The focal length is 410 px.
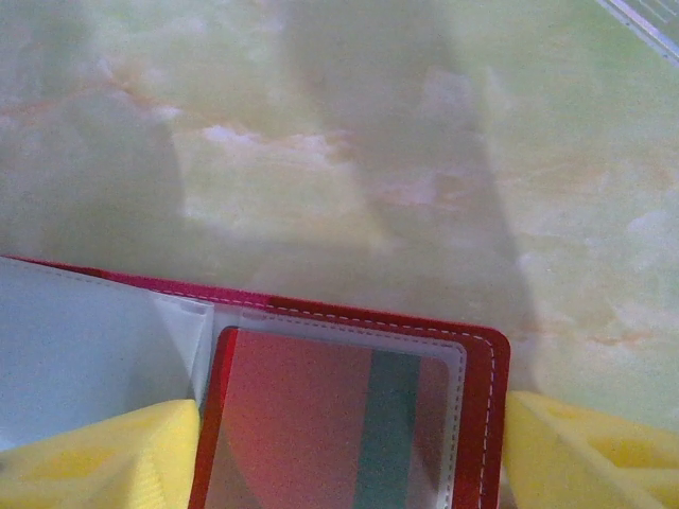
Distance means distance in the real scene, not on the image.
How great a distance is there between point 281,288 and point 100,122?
0.071 m

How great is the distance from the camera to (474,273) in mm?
100

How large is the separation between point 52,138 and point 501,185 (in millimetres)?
124

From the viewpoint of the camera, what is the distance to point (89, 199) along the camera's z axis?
0.113 m

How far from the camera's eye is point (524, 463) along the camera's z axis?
0.082 metres

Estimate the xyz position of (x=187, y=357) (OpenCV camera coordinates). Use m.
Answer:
(-0.038, 0.025, 0.100)

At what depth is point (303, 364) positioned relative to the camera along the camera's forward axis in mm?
98

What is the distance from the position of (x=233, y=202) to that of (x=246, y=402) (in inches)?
1.99

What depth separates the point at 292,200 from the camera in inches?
4.22

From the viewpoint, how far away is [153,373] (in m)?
0.100

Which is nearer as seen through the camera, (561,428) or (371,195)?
(561,428)

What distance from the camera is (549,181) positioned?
102 mm

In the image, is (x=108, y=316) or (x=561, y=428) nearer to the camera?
(x=561, y=428)

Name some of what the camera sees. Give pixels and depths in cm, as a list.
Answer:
- credit card (319,425): 9.5 cm

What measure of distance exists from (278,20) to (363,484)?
12.1 centimetres

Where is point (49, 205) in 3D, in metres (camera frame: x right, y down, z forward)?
(-0.081, -0.014, 0.113)

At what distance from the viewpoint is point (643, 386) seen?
0.306 ft
